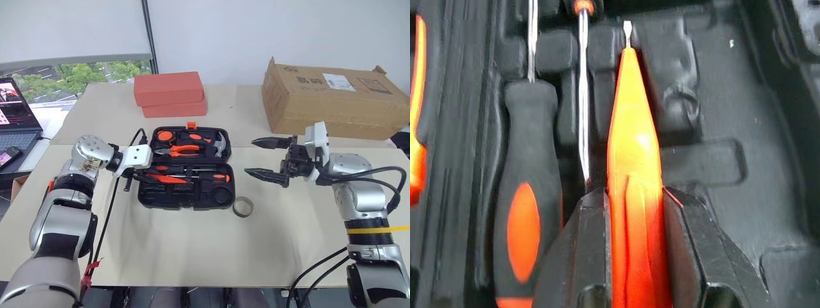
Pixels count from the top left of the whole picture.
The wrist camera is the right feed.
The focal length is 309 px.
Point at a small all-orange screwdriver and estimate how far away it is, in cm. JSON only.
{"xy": [634, 228], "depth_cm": 8.4}
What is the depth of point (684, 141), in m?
0.121
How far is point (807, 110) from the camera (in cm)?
10.9
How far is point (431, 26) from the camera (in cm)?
13.3
